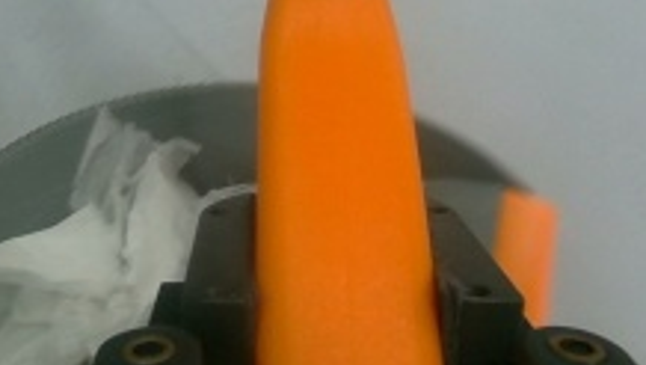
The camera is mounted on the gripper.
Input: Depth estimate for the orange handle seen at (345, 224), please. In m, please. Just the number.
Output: 0.086
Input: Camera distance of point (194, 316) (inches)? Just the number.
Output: 3.0
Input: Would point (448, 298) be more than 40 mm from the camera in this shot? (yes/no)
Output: Yes.
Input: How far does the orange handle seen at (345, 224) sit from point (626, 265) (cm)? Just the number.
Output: 13.7
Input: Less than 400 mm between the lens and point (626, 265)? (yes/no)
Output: Yes.
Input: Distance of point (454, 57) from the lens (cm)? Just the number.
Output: 23.8
